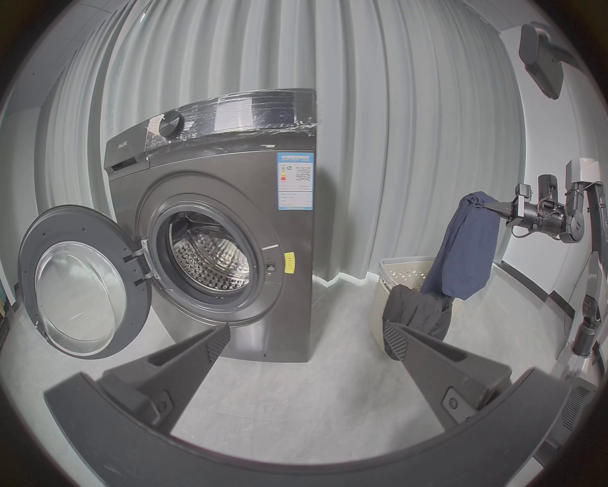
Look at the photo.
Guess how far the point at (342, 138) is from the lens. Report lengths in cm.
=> 71.3 cm
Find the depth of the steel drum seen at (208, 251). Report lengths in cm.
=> 68.4 cm
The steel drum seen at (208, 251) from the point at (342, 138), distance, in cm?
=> 83.2 cm
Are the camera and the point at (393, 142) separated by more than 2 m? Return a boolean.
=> false
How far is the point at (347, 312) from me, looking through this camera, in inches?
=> 32.9 in
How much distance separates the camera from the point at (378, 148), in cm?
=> 74.2 cm
